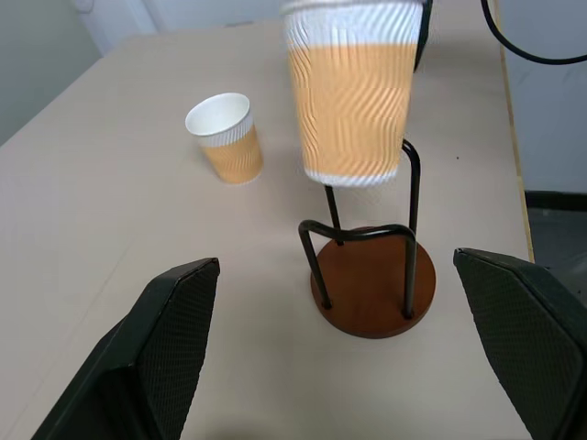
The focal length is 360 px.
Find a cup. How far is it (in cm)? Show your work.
Pixel: (227, 147)
Edge pixels: (213, 96), (234, 183)
Apparent size = √((234 - 213)² + (183 - 96)²) = 89 px
Physical size ≈ 9.6 cm
Depth = focal length × physical size / apparent size = 360 × 9.6 / 89 = 38.8 cm
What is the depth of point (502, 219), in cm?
32.0
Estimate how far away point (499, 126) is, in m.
0.386
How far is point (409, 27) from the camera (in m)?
0.164
